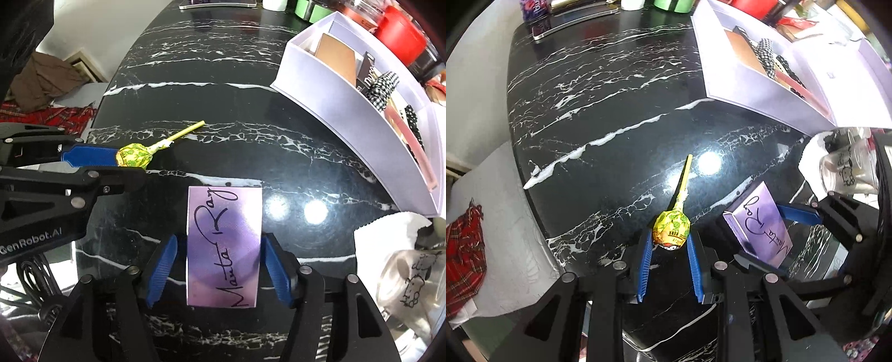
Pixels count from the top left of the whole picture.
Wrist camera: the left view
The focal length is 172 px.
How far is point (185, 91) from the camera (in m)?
0.143
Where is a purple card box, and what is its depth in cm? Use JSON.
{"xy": [223, 245], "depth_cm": 10.6}
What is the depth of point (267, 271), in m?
0.119
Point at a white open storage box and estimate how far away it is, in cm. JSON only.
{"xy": [321, 92], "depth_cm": 10.3}
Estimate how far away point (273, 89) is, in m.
0.139
